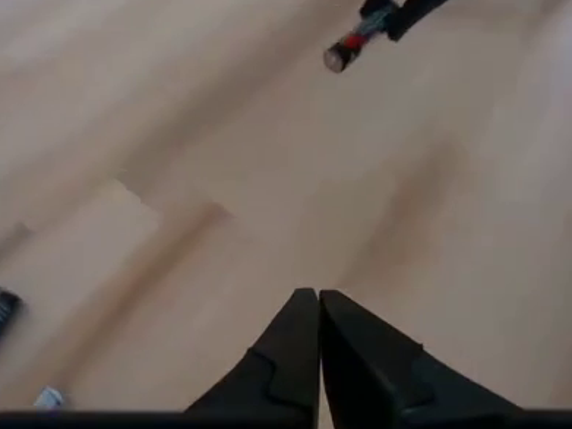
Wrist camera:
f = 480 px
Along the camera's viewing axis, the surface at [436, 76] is 34.0 cm out.
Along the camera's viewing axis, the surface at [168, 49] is 31.2 cm out.
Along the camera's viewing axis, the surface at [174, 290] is 23.9 cm out.
